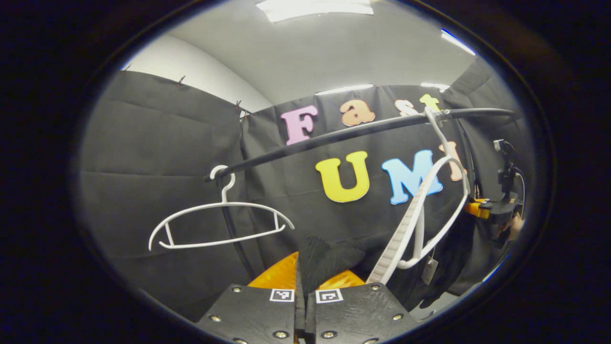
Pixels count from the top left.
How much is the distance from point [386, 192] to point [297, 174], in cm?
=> 58.7 centimeters
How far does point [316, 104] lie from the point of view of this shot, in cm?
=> 111.5 centimeters
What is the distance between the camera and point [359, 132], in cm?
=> 21.6 centimeters
